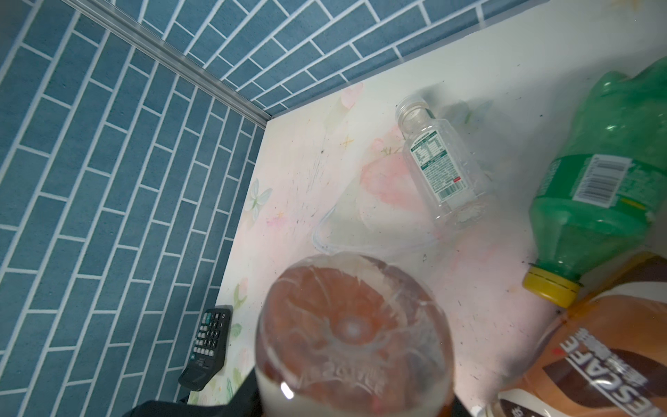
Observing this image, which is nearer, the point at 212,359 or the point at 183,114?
the point at 212,359

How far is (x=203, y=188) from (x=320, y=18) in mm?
454

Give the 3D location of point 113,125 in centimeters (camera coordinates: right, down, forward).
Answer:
(-46.1, -17.6, 47.7)

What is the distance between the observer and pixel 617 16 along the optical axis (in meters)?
0.218

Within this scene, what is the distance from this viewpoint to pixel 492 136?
260mm

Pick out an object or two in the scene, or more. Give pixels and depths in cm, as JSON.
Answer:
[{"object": "green bottle", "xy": [595, 188], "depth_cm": 15.1}]

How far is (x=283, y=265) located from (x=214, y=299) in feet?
1.069

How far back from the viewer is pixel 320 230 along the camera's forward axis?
0.400 meters

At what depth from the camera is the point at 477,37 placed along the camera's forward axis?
1.000 ft

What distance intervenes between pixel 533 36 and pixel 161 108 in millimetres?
679

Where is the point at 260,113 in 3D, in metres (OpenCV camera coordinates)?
(-0.229, -0.284, 0.679)

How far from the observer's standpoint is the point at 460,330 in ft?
0.761

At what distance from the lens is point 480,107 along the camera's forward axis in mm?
277

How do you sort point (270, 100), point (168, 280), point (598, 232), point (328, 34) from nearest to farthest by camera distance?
1. point (598, 232)
2. point (328, 34)
3. point (168, 280)
4. point (270, 100)

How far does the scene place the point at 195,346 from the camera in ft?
1.760

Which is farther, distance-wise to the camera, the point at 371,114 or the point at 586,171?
the point at 371,114

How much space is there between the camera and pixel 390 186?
331mm

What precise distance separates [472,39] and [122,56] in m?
0.652
